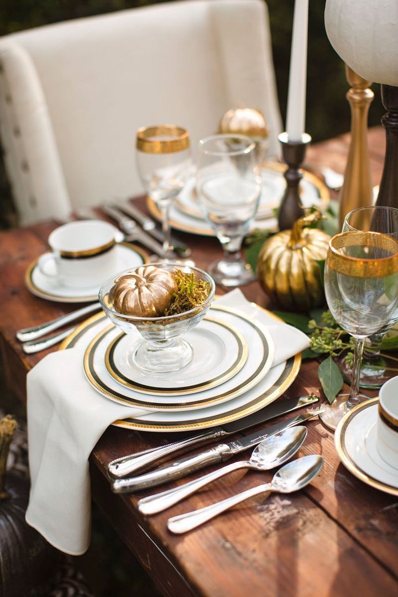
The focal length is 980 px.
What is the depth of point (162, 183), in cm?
135.8
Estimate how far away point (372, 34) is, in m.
1.012
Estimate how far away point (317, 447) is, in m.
0.973
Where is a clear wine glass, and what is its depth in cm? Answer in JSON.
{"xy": [228, 200], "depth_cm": 135.1}
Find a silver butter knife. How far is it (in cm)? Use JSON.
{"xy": [204, 456], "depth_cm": 95.1}
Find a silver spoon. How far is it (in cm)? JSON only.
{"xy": [256, 461], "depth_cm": 94.5}
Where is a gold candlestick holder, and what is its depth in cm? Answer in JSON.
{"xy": [358, 148], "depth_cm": 123.8}
